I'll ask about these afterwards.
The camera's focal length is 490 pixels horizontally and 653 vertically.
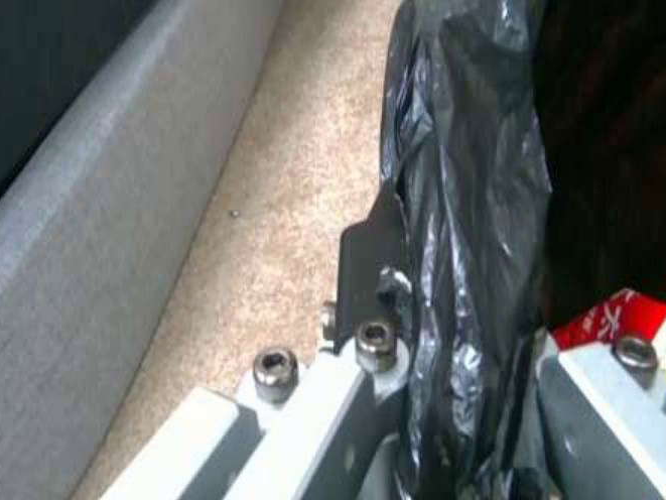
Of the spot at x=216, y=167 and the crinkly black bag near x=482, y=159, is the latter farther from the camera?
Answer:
no
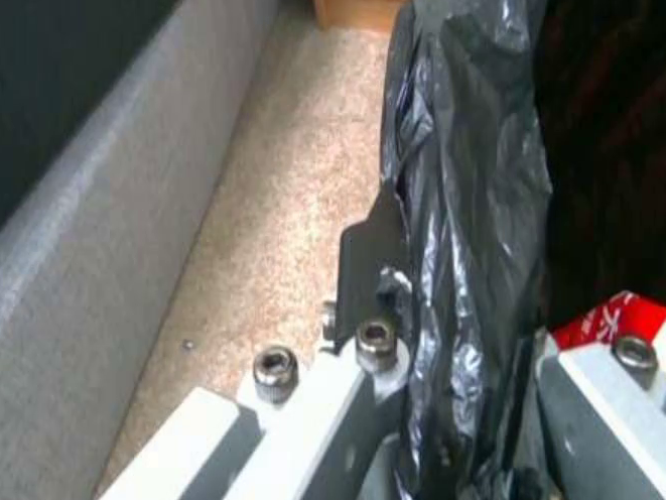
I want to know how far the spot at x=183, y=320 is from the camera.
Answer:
0.526 m
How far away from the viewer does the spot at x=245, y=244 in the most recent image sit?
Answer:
0.562 m
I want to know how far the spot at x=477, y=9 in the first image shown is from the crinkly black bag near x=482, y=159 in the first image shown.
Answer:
0.026 m
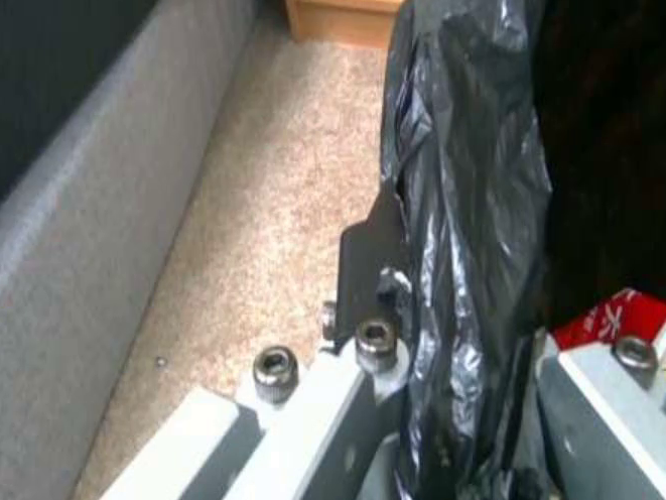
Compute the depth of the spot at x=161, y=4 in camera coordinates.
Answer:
0.514 m
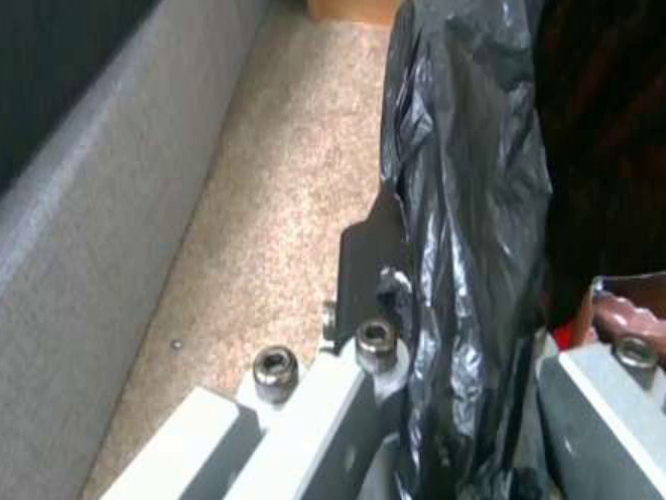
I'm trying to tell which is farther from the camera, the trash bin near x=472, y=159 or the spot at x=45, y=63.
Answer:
the spot at x=45, y=63
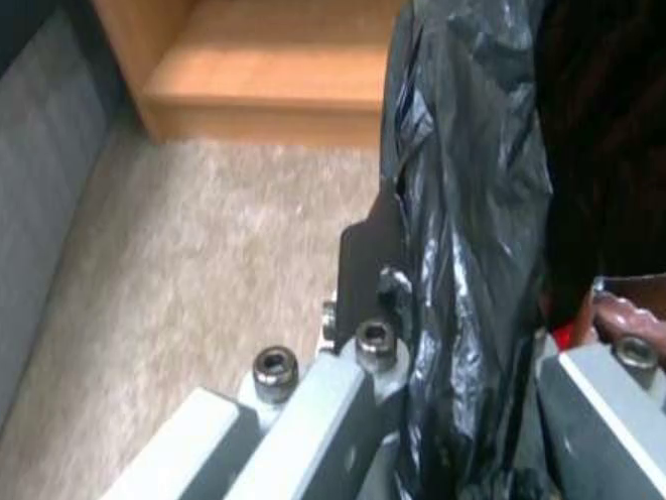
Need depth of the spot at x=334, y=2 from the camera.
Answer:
0.674 m
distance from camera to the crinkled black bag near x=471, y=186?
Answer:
0.103 m
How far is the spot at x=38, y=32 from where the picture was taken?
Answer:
0.550 m
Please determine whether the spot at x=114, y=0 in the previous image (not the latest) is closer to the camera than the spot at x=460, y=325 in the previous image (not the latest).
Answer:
no
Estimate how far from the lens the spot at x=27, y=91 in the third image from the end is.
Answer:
0.368 m
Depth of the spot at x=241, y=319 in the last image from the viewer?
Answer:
0.506 m
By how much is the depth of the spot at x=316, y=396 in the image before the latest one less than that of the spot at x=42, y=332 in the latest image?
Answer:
0.451 m
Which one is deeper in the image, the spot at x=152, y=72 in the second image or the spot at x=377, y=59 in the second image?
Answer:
the spot at x=377, y=59 in the second image
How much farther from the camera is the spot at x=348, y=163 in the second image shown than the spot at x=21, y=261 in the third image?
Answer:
0.225 m
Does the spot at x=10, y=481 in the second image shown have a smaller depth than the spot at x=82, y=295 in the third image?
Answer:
yes
